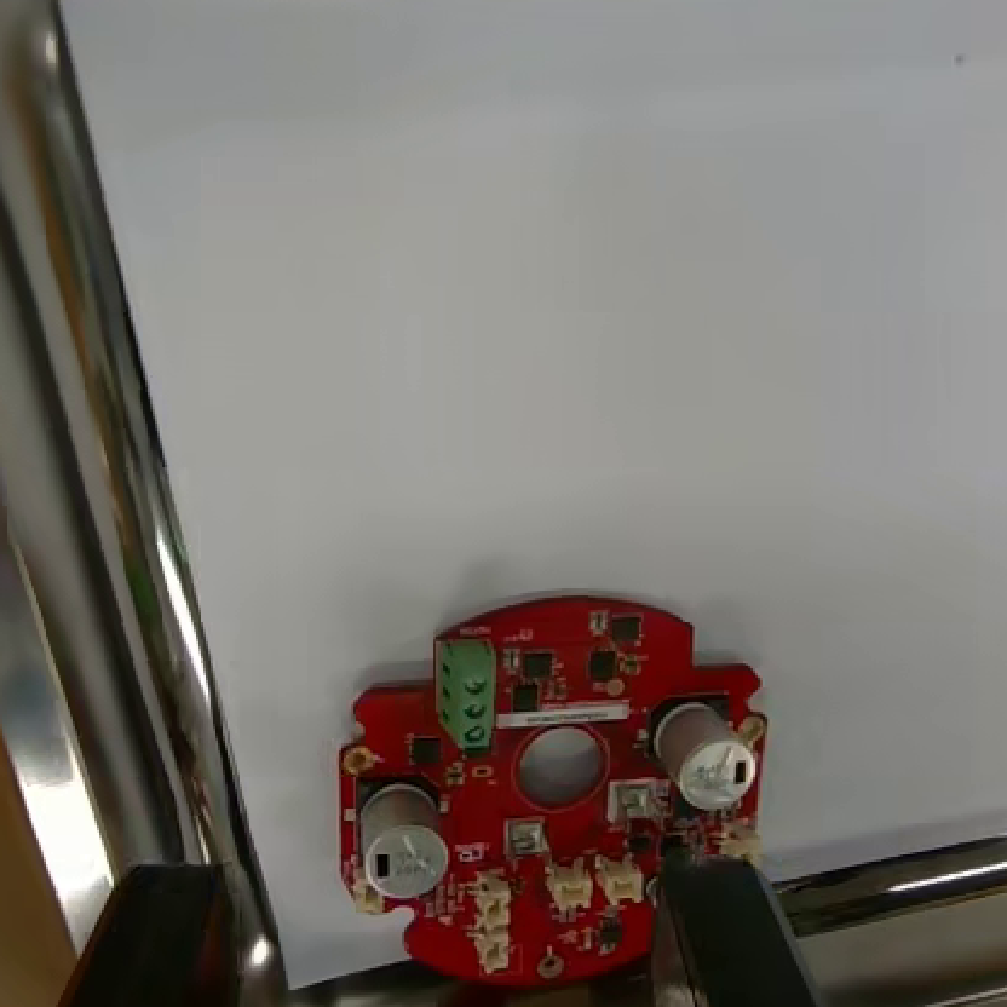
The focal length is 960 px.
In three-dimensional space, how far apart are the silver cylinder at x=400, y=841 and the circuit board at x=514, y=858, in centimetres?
Roughly 3 centimetres in a straight line.
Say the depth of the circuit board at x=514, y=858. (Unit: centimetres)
The circuit board at x=514, y=858 sits about 20 centimetres away.
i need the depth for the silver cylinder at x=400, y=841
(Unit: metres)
The camera is 0.18 metres from the silver cylinder at x=400, y=841.
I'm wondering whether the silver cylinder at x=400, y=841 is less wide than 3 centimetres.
yes
